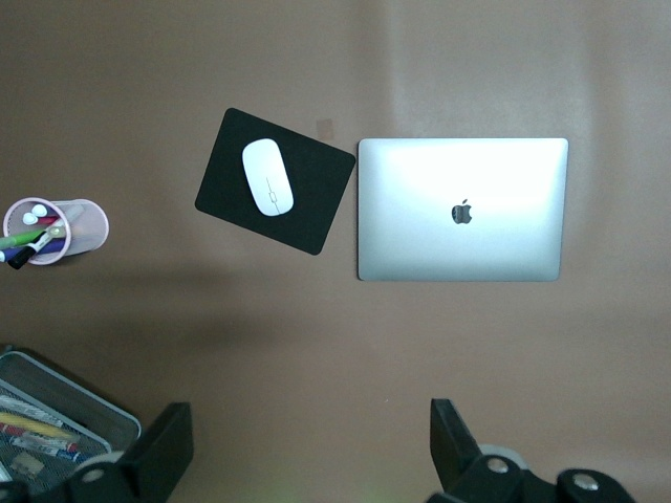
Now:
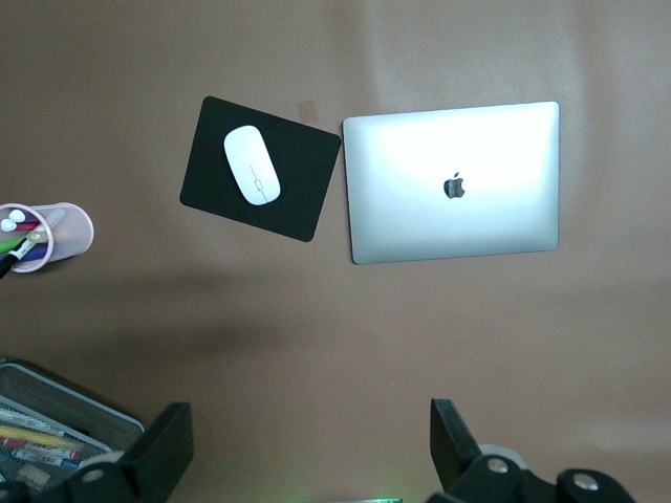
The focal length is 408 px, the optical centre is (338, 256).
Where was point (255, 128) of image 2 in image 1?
[273, 142]
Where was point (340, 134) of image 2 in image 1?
[355, 154]
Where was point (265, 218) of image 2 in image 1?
[276, 229]
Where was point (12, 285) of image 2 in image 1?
[26, 276]
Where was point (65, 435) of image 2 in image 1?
[63, 426]
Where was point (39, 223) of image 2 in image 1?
[58, 218]
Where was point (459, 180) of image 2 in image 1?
[467, 207]
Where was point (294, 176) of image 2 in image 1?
[307, 191]
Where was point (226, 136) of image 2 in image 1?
[245, 148]
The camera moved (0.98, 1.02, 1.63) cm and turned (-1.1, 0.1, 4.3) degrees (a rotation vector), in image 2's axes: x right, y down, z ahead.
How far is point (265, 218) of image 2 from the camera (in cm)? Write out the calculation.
In image 1: (276, 229)
Lens distortion: small
Corrected for the turn = (276, 229) rotated by (1.1, -0.1, -4.3) degrees = (273, 226)
Shift in x = 273 - 265 = 8 px, too small to triangulate
Depth ≈ 60.6 cm
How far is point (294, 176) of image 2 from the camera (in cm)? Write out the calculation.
In image 1: (307, 191)
Lens distortion: small
Corrected for the turn = (307, 191) rotated by (1.1, -0.1, -4.3) degrees = (301, 185)
Shift in y = 185 - 176 = 9 px, too small to triangulate
Depth ≈ 59.3 cm
